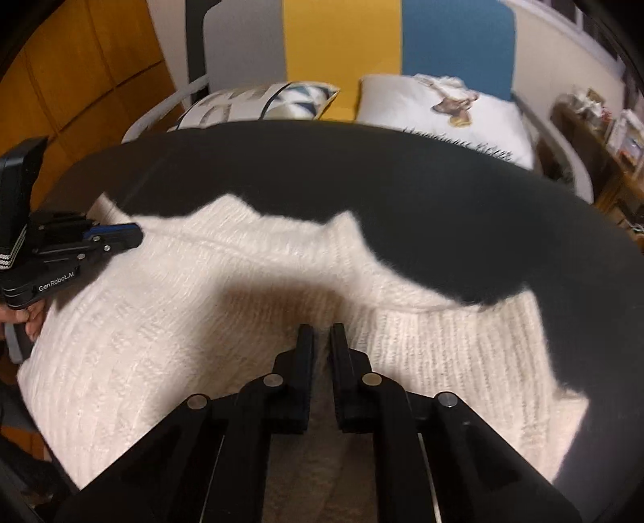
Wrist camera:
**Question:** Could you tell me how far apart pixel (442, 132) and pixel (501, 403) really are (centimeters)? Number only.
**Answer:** 57.1

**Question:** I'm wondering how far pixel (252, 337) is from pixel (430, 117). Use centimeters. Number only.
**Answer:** 60.1

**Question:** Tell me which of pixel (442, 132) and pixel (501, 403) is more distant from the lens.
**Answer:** pixel (442, 132)

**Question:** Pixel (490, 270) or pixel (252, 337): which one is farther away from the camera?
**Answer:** pixel (490, 270)

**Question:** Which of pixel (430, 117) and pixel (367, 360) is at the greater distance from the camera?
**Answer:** pixel (430, 117)

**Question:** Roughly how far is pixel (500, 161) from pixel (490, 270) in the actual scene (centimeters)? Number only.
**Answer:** 18.9

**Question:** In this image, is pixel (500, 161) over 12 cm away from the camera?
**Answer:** Yes

